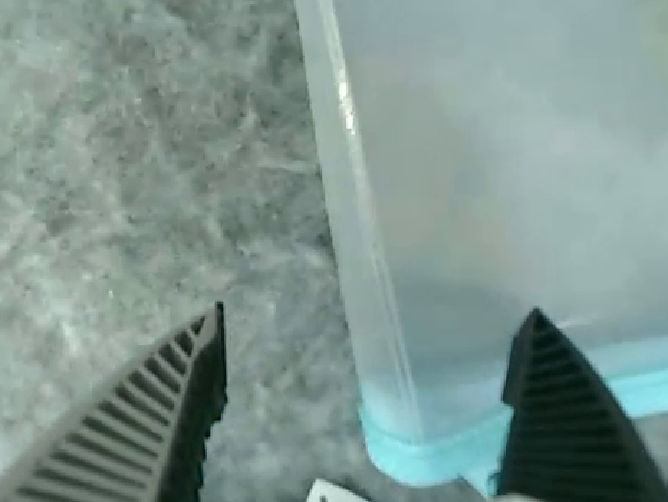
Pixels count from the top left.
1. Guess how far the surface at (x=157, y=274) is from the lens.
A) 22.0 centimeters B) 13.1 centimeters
B
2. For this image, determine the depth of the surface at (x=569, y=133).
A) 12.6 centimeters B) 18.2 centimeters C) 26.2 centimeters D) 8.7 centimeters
A
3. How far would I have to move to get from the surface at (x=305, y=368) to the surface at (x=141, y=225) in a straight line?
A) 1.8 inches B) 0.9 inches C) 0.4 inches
A
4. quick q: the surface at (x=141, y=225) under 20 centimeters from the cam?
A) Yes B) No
A
